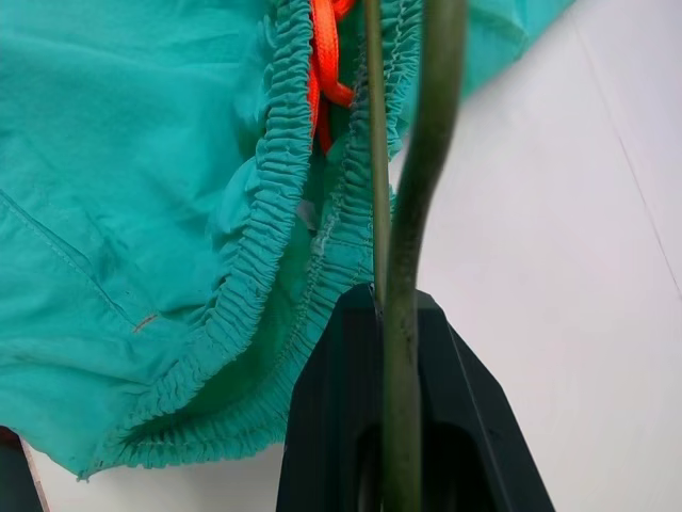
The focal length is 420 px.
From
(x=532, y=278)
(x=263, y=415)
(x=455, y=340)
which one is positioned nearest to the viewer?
(x=455, y=340)

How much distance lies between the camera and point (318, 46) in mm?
100

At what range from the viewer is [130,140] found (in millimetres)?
136

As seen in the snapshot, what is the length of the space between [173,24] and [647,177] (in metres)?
0.322

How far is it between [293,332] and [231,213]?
0.034m

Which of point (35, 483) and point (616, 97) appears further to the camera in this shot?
point (616, 97)

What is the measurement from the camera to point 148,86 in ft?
0.450

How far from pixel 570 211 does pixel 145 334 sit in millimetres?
237

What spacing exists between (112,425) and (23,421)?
0.083 feet

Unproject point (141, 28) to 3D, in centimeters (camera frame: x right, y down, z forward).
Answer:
(-6.6, -7.7, 14.1)

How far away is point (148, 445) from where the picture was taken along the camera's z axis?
100 mm

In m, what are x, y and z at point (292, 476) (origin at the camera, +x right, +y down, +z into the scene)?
(-0.006, 0.029, 0.056)

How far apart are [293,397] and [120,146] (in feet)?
0.365

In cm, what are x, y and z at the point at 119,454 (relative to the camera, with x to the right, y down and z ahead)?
(-5.1, 4.6, 9.9)

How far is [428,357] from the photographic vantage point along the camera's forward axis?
0.067m

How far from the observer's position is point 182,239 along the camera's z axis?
130mm

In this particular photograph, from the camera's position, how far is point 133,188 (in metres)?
0.135

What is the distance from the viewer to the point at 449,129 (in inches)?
2.51

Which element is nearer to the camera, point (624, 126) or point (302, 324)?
point (302, 324)

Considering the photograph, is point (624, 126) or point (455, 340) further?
point (624, 126)

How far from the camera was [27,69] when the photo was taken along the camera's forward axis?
0.131 meters

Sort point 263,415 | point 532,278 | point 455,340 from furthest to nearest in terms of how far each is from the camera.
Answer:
point 532,278 → point 263,415 → point 455,340

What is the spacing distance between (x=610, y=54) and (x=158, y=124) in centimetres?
31.9
